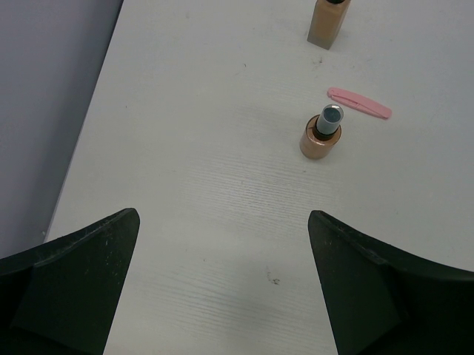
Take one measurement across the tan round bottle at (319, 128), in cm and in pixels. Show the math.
Real span ≈ 3.5 cm
Edge pixels: (309, 120), (336, 142)
Apparent span = √((336 - 309)² + (142 - 120)²) = 35 px
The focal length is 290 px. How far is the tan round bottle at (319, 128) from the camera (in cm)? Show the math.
Depth = focal length × real span / apparent span = 290 × 3.5 / 35 = 29.0 cm
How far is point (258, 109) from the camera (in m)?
0.359
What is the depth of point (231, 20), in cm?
38.6
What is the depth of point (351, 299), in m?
0.097
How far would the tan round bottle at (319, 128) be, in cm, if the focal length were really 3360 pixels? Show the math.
Depth = focal length × real span / apparent span = 3360 × 3.5 / 35 = 336.0 cm
